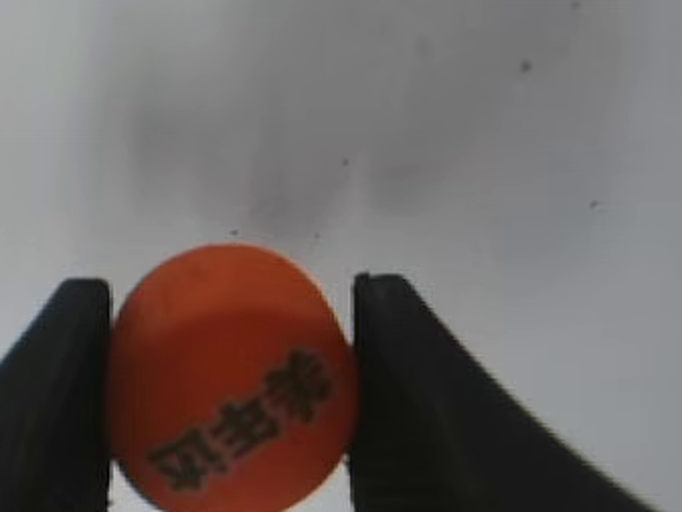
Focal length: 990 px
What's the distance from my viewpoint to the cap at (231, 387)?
About 107 millimetres
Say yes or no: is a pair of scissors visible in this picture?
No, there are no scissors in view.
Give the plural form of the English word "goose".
Geese
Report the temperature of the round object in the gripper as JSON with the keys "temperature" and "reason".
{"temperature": null, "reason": "can't tell an object's temperature from a photo"}
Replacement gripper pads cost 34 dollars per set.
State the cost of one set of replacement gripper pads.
34 dollars
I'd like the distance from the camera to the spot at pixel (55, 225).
About 144 millimetres
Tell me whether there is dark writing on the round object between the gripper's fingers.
Yes, there is.
